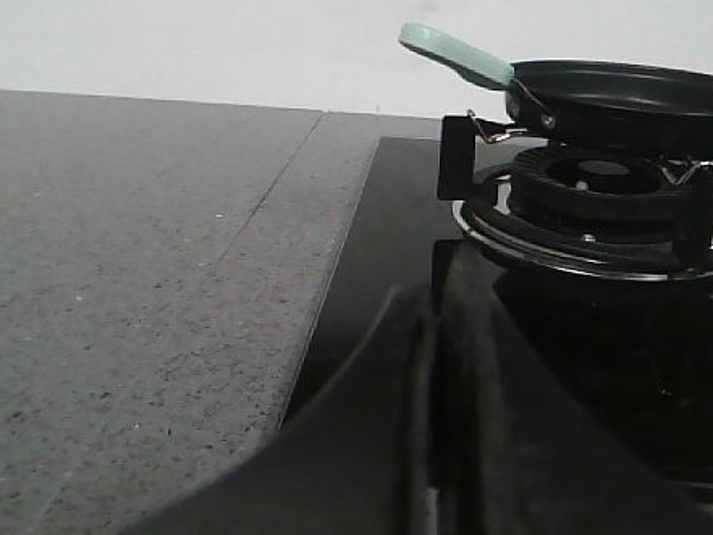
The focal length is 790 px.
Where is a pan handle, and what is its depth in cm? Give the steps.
Pixel: (479, 68)
Opposite edges: (401, 32), (509, 81)
Apparent size = sqrt((509 - 401)^2 + (81 - 32)^2) = 119 px
True size ≈ 6.0 cm
Distance from the camera = focal length * true size / apparent size = 790 * 6.0 / 119 = 39.8 cm
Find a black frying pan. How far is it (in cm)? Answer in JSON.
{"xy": [705, 122], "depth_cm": 39.5}
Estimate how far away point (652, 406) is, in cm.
29.7
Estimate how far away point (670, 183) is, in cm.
40.8
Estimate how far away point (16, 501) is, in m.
0.235
